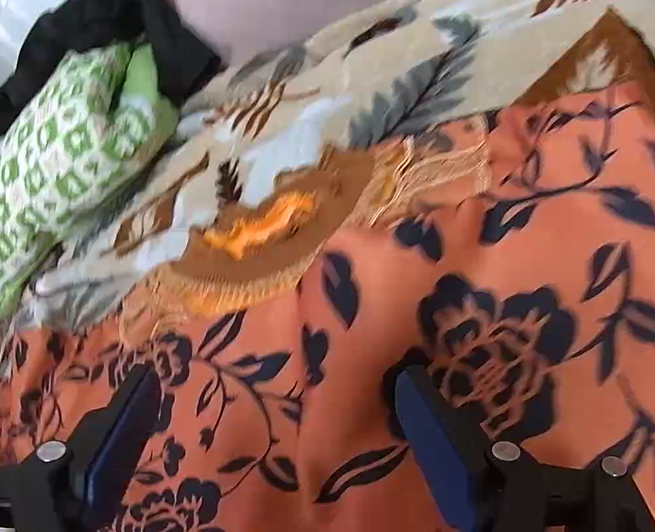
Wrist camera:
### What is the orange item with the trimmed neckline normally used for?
Wearing as clothing

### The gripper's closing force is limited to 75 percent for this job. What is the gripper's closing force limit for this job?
75 percent

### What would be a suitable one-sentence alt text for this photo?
A gripper with two dark fingers reaches over an orange garment with dark flowers, laid on a leaf-patterned cloth.

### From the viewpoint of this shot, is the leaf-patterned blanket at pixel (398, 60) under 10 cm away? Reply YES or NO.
NO

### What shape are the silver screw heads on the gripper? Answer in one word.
Round

